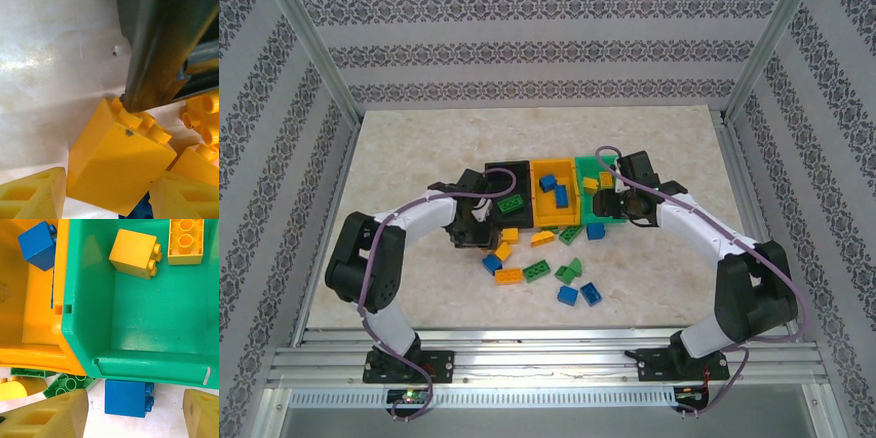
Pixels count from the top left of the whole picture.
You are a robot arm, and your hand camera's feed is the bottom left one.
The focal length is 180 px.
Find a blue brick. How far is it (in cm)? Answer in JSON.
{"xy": [128, 397], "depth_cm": 16.3}
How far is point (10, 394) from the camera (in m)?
0.193
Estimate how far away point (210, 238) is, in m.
0.168
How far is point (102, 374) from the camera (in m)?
0.165
